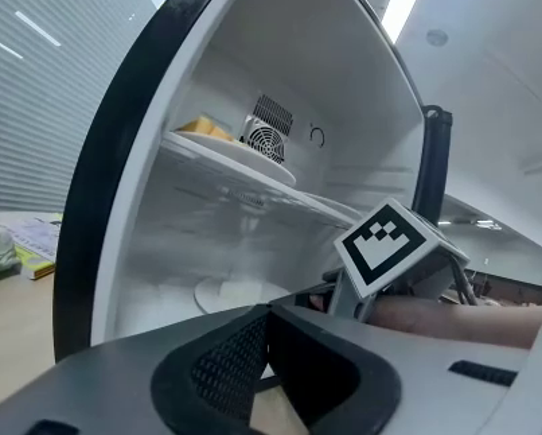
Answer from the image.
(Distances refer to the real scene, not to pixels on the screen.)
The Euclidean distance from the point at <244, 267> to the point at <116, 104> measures 34.6 centimeters.
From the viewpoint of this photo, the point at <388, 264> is 12.6 centimeters away.
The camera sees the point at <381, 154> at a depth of 36.5 centimeters.
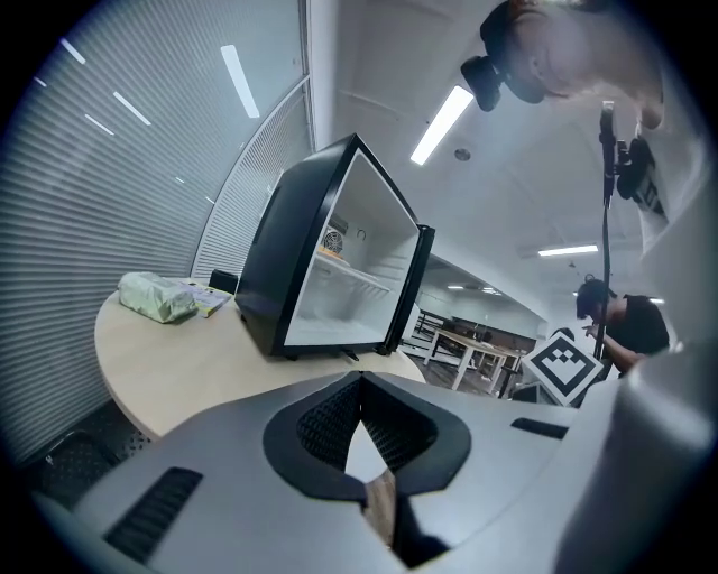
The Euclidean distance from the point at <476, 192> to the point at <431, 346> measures 315.7 centimeters.
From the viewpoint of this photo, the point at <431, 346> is 320.1 centimeters away.
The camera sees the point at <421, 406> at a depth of 6.5 centimeters.
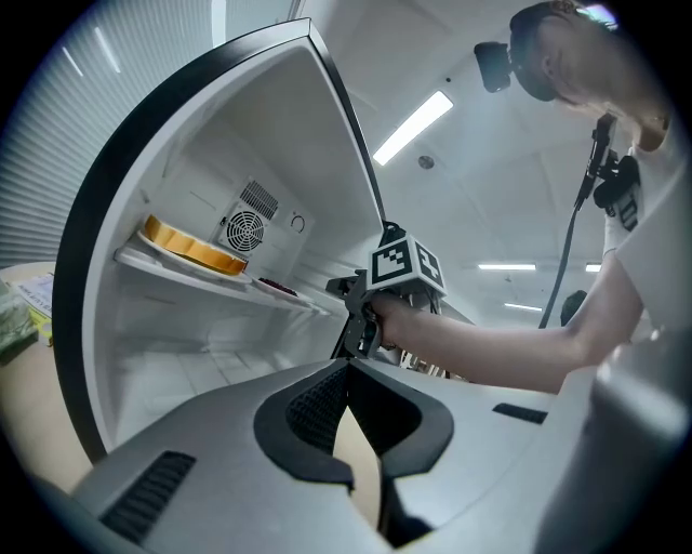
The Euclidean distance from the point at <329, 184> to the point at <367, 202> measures 8.1 centimeters.
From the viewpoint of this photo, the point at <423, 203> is 292.9 centimeters away.
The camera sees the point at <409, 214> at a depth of 322.3 centimeters.
